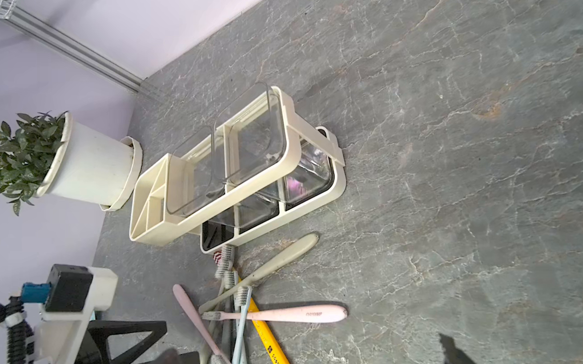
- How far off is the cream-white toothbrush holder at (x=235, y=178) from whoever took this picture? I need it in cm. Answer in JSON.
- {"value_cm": 28.3}
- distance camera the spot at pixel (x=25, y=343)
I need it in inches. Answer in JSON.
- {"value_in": 9.4}
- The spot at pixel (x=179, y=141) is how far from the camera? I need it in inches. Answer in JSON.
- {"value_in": 23.5}
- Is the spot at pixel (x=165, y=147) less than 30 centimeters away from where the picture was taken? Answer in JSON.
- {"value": false}
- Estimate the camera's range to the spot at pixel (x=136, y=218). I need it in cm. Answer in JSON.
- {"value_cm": 36.4}
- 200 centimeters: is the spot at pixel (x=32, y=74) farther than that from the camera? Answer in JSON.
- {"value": false}
